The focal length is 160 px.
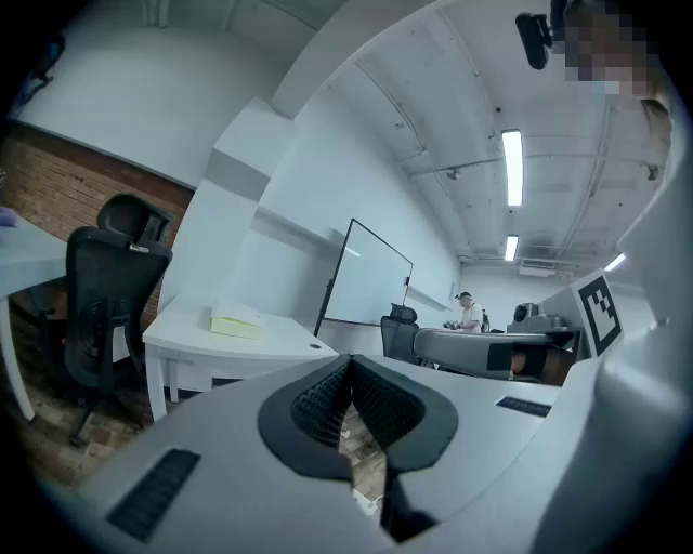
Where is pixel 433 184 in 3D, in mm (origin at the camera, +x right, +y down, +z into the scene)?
(1354, -1426, 2199)

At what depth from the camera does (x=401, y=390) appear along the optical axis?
6.4cm

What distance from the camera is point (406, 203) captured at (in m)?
2.183

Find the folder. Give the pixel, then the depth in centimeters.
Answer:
(239, 322), 57.8 centimeters

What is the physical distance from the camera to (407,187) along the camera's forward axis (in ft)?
7.157

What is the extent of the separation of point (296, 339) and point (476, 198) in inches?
132.75

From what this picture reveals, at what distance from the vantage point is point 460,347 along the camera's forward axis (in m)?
0.097

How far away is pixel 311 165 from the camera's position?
1199mm

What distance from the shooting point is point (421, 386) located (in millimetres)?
63

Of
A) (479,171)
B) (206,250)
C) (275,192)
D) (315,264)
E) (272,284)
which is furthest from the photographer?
(479,171)

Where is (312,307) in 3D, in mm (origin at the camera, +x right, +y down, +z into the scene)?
(-333, 313, 1515)

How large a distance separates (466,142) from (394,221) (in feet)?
4.560

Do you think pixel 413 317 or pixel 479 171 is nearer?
pixel 413 317

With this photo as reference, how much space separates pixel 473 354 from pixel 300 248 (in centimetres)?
141.6

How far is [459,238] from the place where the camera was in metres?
3.344

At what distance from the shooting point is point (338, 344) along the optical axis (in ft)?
5.745

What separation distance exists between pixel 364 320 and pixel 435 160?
2.294m

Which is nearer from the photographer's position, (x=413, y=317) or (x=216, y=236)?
(x=216, y=236)

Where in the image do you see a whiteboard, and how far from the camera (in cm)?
(368,277), 153.9 cm
